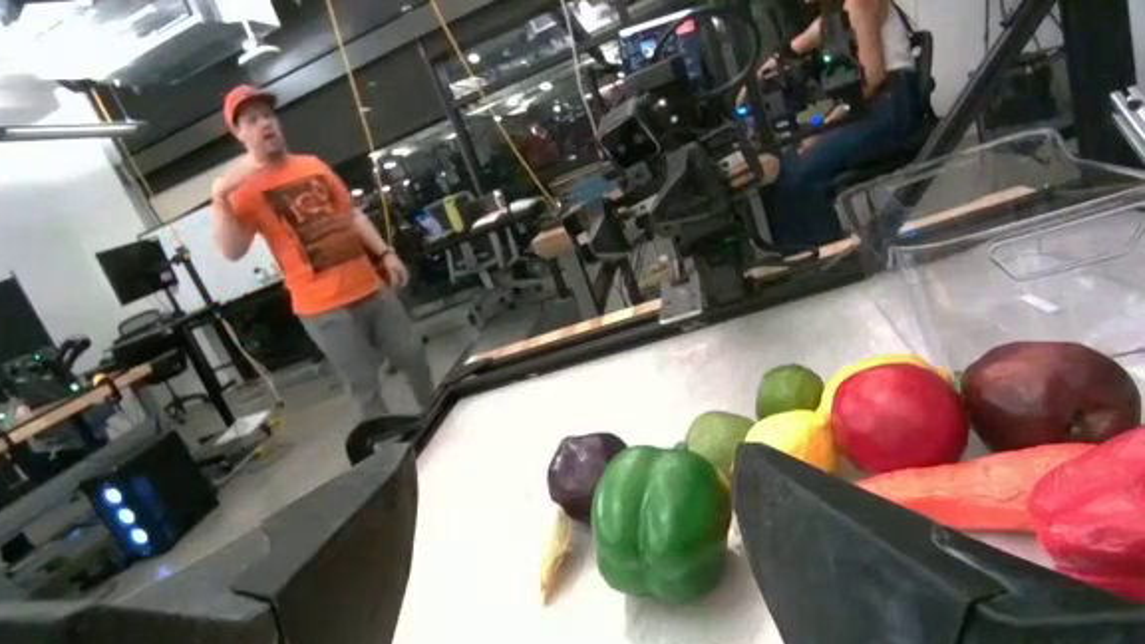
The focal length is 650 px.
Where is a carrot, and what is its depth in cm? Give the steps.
Location: (971, 495)
Opposite edges: (975, 459), (987, 529)
Size in pixels = sqrt((987 - 975)^2 + (529 - 459)^2) = 71 px
True size ≈ 3.3 cm
Distance = focal length * true size / size in pixels = 650 * 3.3 / 71 = 30.2 cm
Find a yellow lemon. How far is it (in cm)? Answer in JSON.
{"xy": [794, 430], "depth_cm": 37.7}
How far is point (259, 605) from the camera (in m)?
0.058
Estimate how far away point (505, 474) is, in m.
0.580
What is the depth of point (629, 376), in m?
0.679
